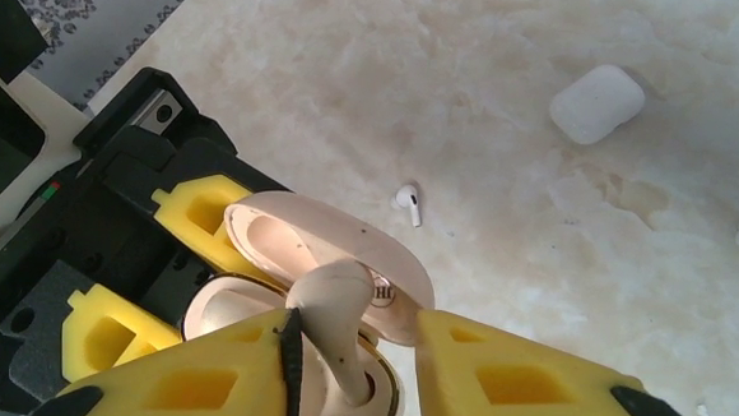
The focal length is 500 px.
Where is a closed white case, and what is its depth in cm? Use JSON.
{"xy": [596, 104], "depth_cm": 35.2}
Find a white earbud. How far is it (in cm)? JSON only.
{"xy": [409, 204], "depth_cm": 39.0}
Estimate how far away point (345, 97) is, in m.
0.460
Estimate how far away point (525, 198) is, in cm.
36.5
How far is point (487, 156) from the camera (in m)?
0.388
